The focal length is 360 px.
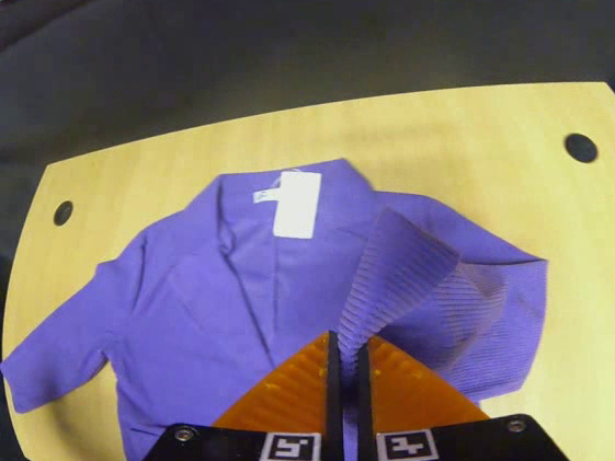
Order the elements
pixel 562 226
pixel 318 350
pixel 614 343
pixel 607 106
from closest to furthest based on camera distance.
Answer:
pixel 318 350 → pixel 614 343 → pixel 562 226 → pixel 607 106

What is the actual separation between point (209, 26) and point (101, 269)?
1.236ft

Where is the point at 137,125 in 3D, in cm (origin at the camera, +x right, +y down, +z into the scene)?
(-27.4, -18.1, 49.2)

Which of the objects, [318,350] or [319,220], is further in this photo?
[319,220]

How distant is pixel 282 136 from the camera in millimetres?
489

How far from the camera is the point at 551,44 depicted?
0.312 metres

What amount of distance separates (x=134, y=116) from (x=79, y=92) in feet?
0.347

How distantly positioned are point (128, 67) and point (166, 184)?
0.681 ft

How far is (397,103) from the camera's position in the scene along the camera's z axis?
1.538ft

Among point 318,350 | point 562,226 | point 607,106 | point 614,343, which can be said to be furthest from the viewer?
point 607,106

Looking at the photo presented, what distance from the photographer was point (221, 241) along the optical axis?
413 millimetres

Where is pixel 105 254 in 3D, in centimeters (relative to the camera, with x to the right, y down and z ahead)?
(-29.6, 4.7, 45.8)

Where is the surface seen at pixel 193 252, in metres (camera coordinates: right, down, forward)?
(-0.139, 0.032, 0.414)

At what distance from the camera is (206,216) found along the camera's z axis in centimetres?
43.3

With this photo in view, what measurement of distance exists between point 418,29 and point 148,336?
50.2 centimetres

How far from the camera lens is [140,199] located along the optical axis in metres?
0.492

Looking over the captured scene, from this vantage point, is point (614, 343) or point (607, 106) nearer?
point (614, 343)

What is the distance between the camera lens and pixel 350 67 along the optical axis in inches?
15.52

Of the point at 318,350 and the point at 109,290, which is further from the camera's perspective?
the point at 109,290

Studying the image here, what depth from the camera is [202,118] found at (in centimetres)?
49.5

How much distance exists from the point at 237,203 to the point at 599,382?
1.623 feet

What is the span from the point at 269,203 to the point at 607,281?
424 millimetres

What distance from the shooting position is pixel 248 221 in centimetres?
42.5
